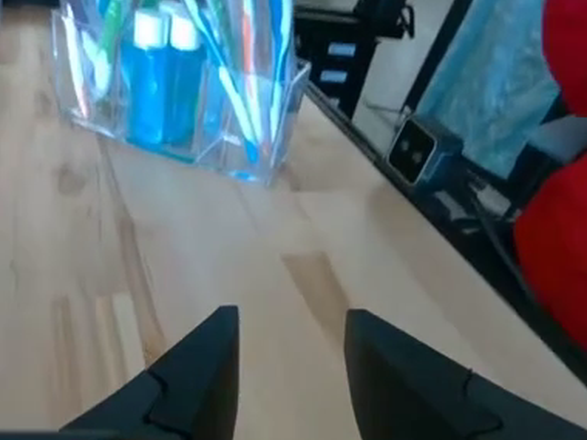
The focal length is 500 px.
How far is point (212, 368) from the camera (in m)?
0.075
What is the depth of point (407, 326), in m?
0.267
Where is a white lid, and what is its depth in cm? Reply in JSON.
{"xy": [149, 17], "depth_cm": 32.6}
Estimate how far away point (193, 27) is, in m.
0.326
